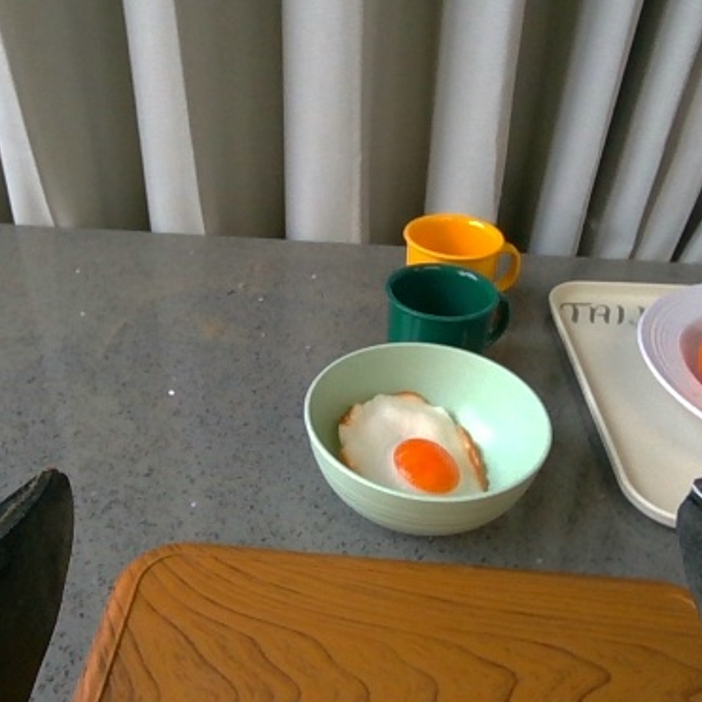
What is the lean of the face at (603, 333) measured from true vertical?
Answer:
90°
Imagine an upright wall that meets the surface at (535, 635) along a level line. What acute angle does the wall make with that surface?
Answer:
89°
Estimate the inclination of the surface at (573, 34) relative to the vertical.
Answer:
5°
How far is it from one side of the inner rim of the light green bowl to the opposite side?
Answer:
12.6 cm
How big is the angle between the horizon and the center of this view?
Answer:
33°
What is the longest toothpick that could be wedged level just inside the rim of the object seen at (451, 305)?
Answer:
6.7 cm
